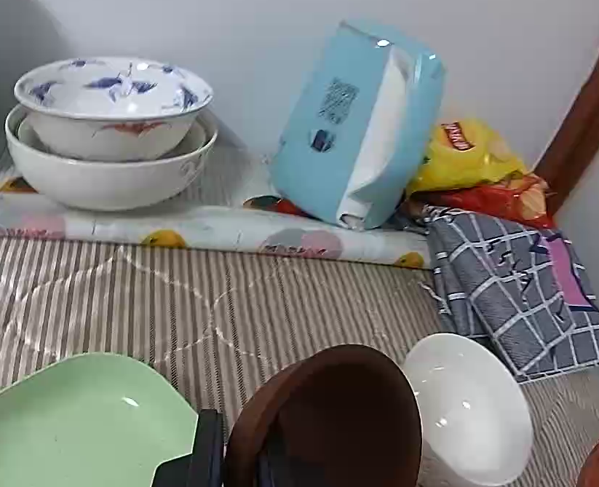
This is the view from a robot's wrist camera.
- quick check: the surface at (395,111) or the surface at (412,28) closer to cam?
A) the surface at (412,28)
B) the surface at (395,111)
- B
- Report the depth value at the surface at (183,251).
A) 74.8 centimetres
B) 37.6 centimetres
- B
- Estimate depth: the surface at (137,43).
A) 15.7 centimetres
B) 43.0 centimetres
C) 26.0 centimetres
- B
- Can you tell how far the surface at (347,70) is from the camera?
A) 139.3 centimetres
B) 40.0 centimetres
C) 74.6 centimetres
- B
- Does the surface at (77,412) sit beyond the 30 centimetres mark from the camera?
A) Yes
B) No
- B
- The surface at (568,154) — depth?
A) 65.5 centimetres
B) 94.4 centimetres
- A
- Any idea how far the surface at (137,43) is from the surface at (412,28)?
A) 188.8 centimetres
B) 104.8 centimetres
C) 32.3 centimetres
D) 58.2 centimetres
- C
